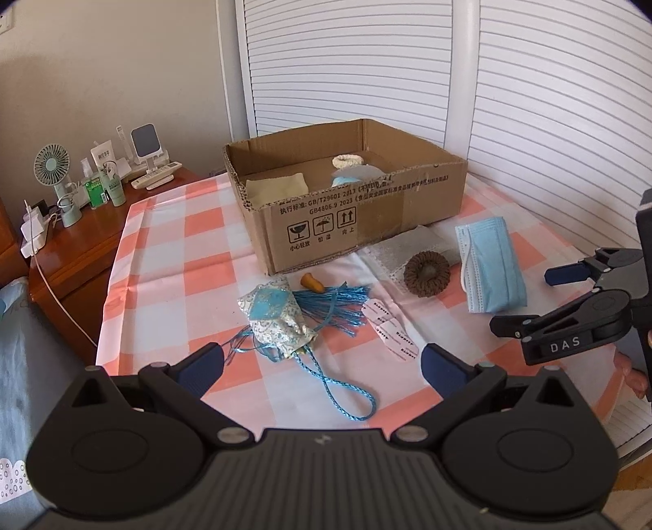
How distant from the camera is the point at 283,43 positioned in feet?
2.237

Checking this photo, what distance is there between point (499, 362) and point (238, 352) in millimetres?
213

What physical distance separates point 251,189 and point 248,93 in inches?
29.09

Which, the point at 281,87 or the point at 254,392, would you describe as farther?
the point at 281,87

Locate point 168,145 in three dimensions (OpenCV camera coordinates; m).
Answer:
(-0.513, -0.430, 0.857)

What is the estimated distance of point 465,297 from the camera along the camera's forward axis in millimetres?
262

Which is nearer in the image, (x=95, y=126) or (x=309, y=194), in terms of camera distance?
(x=309, y=194)

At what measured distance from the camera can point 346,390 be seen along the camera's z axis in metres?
0.205

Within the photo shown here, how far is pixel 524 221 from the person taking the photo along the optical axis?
0.348 m

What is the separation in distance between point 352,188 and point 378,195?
0.032 meters

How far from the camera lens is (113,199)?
57.1cm

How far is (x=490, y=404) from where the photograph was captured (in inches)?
3.00

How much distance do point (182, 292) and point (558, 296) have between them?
39.2 cm

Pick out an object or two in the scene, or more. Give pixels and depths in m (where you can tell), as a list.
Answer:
- sachet (277, 318): 0.231 m
- cream ring (347, 161)
- orange plug (312, 282): 0.277 m
- beige cloth (277, 188): 0.393 m
- box (351, 228): 0.297 m
- grey cloth (424, 245): 0.297 m

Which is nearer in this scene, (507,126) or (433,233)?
(433,233)

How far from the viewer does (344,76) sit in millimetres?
628

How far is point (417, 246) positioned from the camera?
29.8 cm

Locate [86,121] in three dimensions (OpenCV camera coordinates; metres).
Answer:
(-0.692, -0.447, 0.602)
